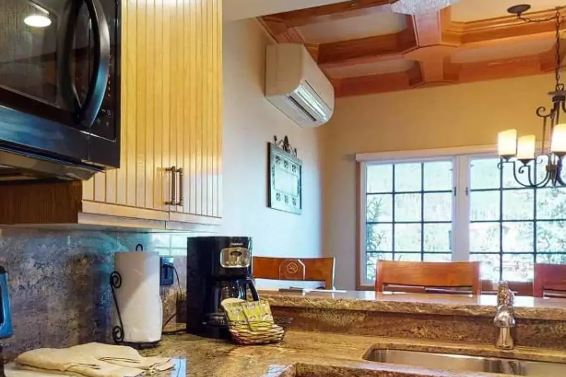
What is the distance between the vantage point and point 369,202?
5.87 metres

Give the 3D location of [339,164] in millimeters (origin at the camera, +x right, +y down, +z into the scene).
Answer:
(445, -194, 5923)

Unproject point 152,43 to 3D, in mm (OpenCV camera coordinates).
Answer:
(-341, -371, 1598)

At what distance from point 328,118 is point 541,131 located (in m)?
1.76

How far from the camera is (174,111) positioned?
5.65 ft

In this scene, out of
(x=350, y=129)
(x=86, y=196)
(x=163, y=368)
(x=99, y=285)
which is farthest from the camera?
(x=350, y=129)

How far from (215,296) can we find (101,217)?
0.80m

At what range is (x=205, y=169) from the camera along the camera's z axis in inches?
76.8

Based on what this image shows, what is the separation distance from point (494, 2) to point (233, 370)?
3.37 metres

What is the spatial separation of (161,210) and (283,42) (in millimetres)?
2921

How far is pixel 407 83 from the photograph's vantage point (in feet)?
19.0

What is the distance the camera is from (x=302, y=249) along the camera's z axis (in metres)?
5.15

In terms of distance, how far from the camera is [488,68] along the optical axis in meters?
5.62

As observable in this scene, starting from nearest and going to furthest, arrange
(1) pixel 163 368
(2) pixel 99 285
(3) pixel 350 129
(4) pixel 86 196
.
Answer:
(4) pixel 86 196 < (1) pixel 163 368 < (2) pixel 99 285 < (3) pixel 350 129

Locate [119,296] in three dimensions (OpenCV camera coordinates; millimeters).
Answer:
(-486, 321, 1773)

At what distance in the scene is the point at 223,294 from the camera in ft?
6.73

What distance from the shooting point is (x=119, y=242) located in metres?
1.99

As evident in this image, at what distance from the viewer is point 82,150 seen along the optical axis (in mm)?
1120

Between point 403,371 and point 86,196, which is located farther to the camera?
point 403,371

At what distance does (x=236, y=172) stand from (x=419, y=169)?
263cm

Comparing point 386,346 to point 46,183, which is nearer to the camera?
point 46,183

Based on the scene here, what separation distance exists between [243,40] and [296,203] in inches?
58.9
